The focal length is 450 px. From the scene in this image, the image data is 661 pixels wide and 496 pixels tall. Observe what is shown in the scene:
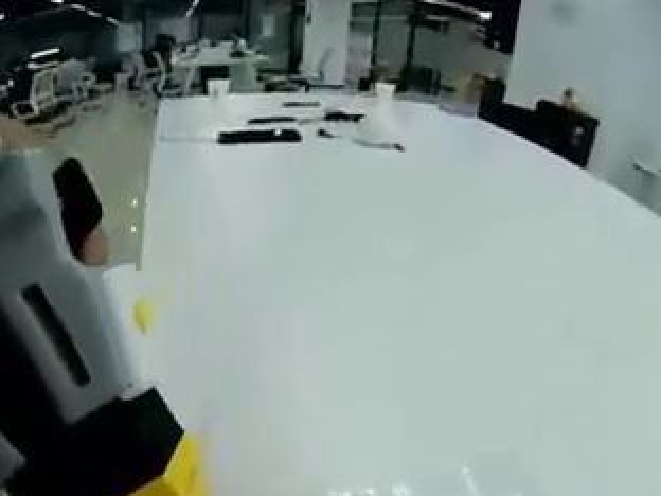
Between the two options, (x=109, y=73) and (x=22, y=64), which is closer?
(x=22, y=64)

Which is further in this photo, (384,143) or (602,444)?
(384,143)

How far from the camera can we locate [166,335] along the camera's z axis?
32.9 centimetres

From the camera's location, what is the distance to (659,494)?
228 mm

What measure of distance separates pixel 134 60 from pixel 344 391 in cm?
547.3

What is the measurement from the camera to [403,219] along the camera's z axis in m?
0.59

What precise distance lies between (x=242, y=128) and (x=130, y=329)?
97.0 centimetres

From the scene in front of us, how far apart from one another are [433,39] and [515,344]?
5472 mm

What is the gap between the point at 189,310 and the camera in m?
0.36

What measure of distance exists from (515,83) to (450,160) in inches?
85.26

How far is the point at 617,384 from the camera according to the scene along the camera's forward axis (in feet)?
1.11

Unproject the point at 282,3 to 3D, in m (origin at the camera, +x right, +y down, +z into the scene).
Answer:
(-0.523, -3.125, 4.987)

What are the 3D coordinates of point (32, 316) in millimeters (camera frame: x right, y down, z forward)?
(-70, 12, 89)

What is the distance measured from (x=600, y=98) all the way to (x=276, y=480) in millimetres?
2721

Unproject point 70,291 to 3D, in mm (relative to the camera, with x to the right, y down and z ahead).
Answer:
(-58, 7, 89)

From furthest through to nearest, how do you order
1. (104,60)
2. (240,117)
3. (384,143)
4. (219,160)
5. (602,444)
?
(104,60), (240,117), (384,143), (219,160), (602,444)

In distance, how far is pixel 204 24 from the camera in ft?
15.84

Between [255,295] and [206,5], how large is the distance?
5469 mm

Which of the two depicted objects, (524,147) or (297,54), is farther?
(297,54)

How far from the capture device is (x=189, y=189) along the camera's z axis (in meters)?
0.62

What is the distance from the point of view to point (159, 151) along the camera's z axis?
31.85 inches

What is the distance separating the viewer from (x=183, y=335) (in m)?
0.33

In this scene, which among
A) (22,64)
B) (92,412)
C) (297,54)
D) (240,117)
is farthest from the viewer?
(297,54)
